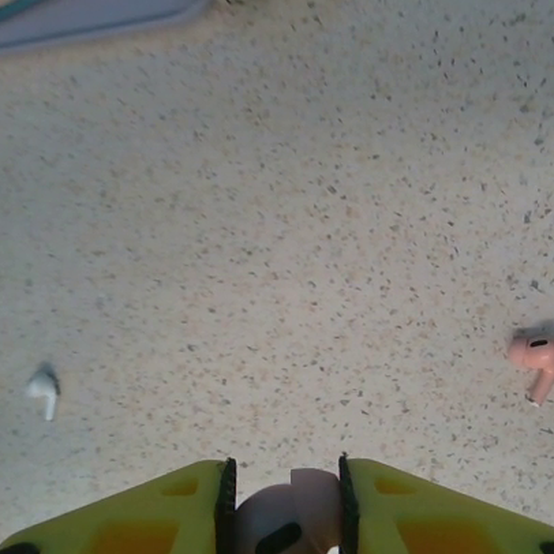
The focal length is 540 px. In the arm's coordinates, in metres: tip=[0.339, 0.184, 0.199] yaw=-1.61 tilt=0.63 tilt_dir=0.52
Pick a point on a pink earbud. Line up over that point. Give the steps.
Pink earbud: pixel (538, 352)
Spot straight below the gripper: (285, 487)
Gap right in the picture ≈ 0.052 m
Gap up in the picture ≈ 0.014 m
Picture right, in the arm's axes = (cos(yaw), sin(yaw)) = (cos(-1.61), sin(-1.61)) = (-0.039, -0.999)
Picture up, in the arm's axes = (-sin(yaw), cos(yaw)) = (0.999, -0.039)
Move = gap right × picture right + gap up × picture up = 0.052 × (-0.039, -0.999) + 0.014 × (0.999, -0.039) = (0.012, -0.052) m
Target = tip + move = (0.339, 0.184) + (0.012, -0.052) = (0.351, 0.132) m
Distance to move = √(0.012² + (-0.052)²) = 0.053 m
Lined up before moving (within 0.02 m)? 0.053 ≥ 0.02, so no
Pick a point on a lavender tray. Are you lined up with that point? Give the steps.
Lavender tray: pixel (109, 4)
Spot straight below the gripper: (285, 487)
Gap right in the picture ≈ -0.187 m
Gap up in the picture ≈ 0.237 m
Picture right, in the arm's axes = (cos(yaw), sin(yaw)) = (cos(-1.61), sin(-1.61)) = (-0.039, -0.999)
Picture up, in the arm's axes = (-sin(yaw), cos(yaw)) = (0.999, -0.039)
Move = gap right × picture right + gap up × picture up = -0.187 × (-0.039, -0.999) + 0.237 × (0.999, -0.039) = (0.244, 0.178) m
Target = tip + move = (0.339, 0.184) + (0.244, 0.178) = (0.583, 0.362) m
Distance to move = √(0.244² + 0.178²) = 0.302 m
Lined up (within 0.02 m)? 0.302 ≥ 0.02, so no
